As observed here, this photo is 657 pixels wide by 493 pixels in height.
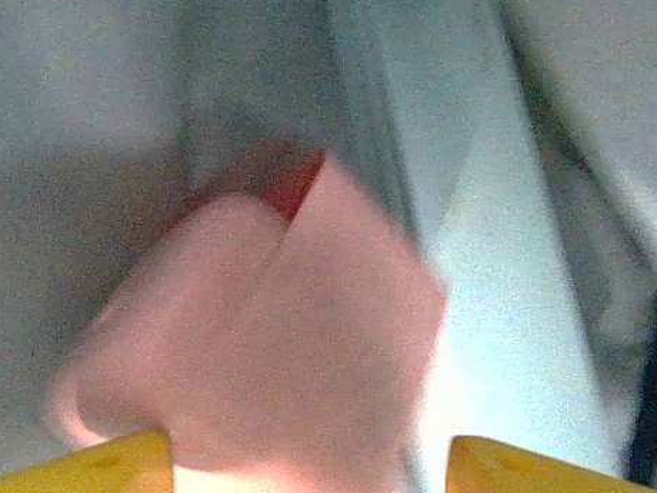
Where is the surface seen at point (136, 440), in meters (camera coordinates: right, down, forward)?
(-0.029, 0.029, 0.083)

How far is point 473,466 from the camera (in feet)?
0.268

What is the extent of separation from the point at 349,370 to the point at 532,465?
3.9 cm

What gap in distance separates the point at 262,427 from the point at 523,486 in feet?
0.141

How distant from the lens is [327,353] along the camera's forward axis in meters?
0.107

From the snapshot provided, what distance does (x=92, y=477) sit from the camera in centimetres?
7.2

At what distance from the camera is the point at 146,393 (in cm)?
8.7

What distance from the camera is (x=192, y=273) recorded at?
3.83 inches

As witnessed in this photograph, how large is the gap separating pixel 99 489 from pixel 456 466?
0.054m

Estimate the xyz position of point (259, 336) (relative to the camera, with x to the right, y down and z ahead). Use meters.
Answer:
(-0.012, 0.016, 0.100)

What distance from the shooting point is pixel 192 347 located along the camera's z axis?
0.303ft

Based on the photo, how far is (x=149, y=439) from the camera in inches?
3.33

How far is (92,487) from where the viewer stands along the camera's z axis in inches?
2.75

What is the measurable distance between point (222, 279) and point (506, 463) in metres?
0.054

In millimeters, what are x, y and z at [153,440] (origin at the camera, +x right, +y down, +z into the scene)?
(-27, 30, 85)

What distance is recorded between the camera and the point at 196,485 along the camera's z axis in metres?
0.097

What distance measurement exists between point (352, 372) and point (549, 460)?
4.0cm
